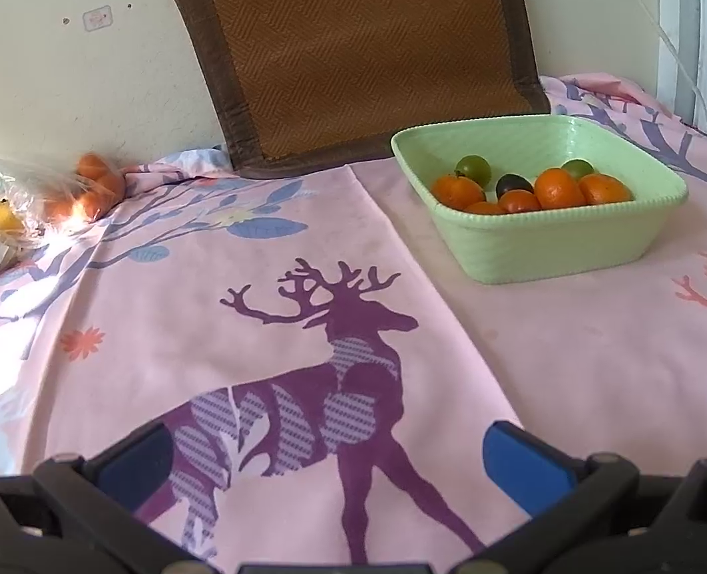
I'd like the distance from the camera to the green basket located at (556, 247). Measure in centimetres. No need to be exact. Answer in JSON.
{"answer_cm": 25}
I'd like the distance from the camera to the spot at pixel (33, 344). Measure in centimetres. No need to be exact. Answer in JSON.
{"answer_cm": 28}
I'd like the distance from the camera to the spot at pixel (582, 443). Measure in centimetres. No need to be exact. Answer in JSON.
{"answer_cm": 19}
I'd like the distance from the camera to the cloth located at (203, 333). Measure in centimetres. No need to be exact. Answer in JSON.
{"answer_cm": 27}
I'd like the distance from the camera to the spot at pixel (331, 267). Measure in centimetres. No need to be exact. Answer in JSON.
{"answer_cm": 31}
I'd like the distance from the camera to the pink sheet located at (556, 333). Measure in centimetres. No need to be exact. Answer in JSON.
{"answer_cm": 24}
